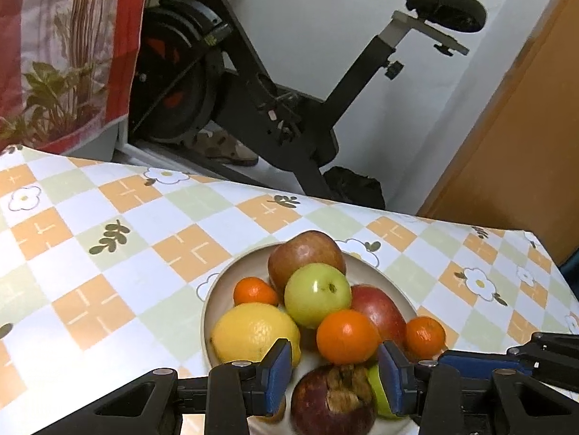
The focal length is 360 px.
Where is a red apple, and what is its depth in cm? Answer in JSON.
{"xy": [368, 298], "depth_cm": 26.8}
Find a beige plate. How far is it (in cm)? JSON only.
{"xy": [387, 433], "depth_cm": 24.3}
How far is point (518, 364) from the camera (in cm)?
18.7
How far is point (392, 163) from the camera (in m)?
1.24
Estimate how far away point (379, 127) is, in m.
1.16
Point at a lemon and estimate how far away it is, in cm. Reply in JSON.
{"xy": [245, 331], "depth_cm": 22.1}
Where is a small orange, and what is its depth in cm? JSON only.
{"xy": [250, 290], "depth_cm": 26.1}
